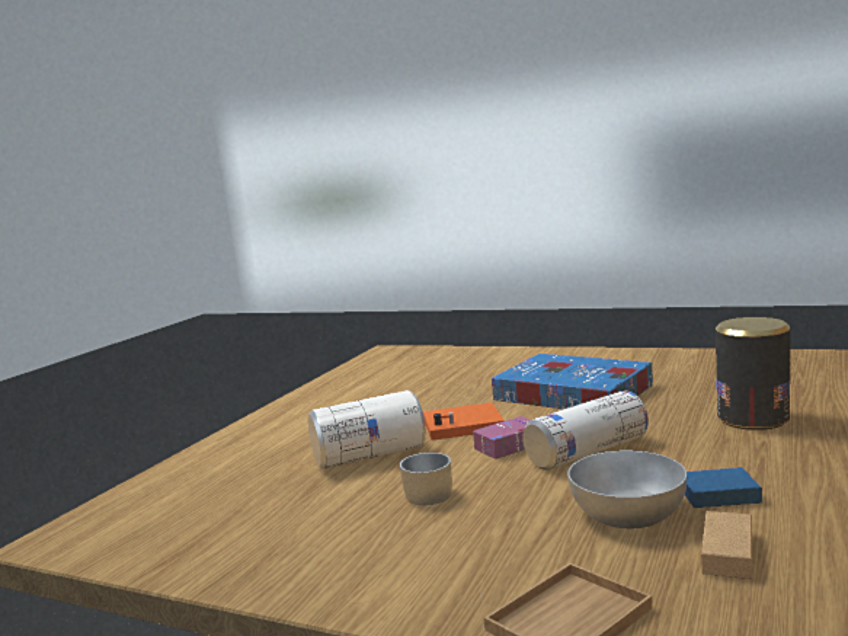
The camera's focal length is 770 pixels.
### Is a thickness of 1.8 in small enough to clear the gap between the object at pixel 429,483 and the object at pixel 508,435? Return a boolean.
true

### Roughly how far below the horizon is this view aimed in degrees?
12°

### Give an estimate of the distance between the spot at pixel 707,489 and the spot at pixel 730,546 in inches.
4.1 in

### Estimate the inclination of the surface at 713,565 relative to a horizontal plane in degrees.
90°

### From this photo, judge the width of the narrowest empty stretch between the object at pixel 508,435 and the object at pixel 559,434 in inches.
1.1 in

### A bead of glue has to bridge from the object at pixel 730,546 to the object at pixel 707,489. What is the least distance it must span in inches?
1.6 in

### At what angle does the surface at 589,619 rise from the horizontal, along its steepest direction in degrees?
0°

